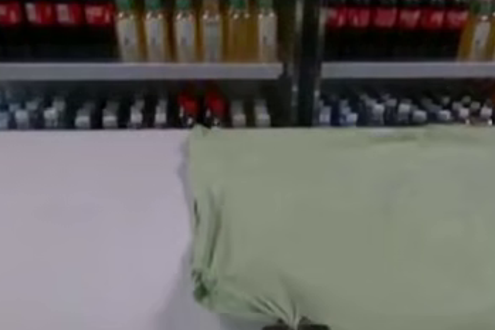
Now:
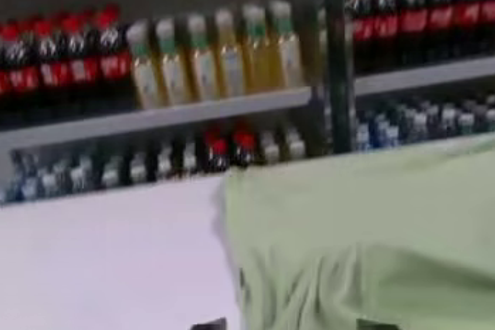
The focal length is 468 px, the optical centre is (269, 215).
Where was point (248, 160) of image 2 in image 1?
[216, 123]
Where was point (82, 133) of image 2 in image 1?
[60, 75]
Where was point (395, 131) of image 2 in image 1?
[354, 116]
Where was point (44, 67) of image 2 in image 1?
[29, 4]
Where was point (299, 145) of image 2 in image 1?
[265, 117]
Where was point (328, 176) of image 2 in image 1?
[277, 142]
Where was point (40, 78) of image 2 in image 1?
[23, 15]
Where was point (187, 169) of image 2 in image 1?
[158, 124]
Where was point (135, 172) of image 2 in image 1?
[107, 119]
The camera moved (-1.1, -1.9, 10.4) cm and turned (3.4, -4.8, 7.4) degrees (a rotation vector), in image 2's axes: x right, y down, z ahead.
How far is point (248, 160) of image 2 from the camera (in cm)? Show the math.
In image 1: (216, 123)
Lens distortion: small
Corrected for the turn = (216, 123) rotated by (-3.4, 4.8, -7.4) degrees = (246, 157)
Shift in y = 157 − 160 = -3 px, too small to triangulate
Depth ≈ 125.2 cm
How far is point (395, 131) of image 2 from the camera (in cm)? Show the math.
In image 1: (354, 116)
Lens distortion: small
Corrected for the turn = (354, 116) rotated by (-3.4, 4.8, -7.4) degrees = (382, 130)
Shift in x = 382 − 395 = -13 px
Pixels from centre = 382 − 269 = 113 px
Depth = (focal length × move right − pixels from centre × move ahead) / shift = (468 × (-1.1) − 113 × 10.4) / (-13) = (-514.8 − 1175.2) / (-13) = -1690 / (-13) = 130.0 cm
